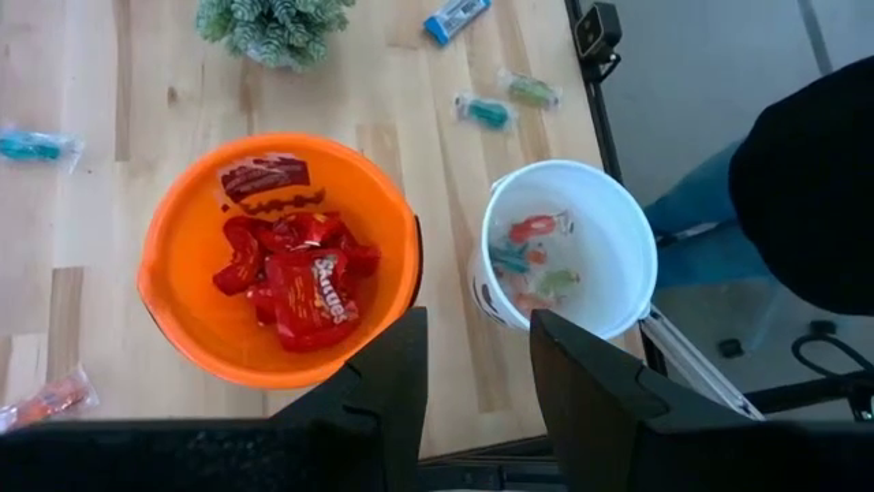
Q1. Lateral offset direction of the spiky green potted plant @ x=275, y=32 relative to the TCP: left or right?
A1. left

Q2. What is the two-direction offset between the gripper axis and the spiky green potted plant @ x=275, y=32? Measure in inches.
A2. Move 5.8 in left and 3.9 in up.

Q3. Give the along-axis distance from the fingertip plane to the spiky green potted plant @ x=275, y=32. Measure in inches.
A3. I'd say 11.8 in.

